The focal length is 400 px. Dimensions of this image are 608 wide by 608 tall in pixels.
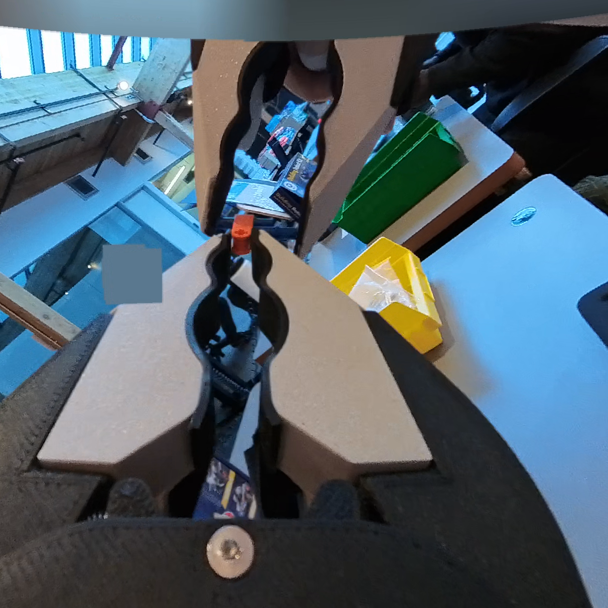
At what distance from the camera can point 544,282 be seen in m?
0.535

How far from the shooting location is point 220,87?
5.70 inches

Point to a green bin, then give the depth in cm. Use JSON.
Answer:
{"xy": [402, 177], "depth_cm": 87.7}

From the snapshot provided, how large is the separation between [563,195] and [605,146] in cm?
54.1

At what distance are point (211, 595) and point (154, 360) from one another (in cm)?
4.4

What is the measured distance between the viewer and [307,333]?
91 millimetres

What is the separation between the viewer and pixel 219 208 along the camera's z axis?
0.155 meters

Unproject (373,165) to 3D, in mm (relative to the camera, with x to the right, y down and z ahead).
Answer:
(169, -362, 1053)

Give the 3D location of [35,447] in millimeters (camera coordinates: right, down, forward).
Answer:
(-45, 24, 63)

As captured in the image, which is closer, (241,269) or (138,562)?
(138,562)

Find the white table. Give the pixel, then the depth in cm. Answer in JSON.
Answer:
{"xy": [541, 389], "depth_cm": 44.9}

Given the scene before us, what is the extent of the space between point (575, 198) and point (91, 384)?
664 millimetres

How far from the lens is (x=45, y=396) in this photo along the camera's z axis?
0.070 m

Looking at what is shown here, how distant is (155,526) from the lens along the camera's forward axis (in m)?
0.053

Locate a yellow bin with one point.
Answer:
(397, 296)

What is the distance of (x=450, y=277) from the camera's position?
2.263 feet

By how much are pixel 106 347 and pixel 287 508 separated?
1.767 ft

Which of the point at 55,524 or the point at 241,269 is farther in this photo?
the point at 241,269

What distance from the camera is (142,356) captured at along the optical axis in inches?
3.17
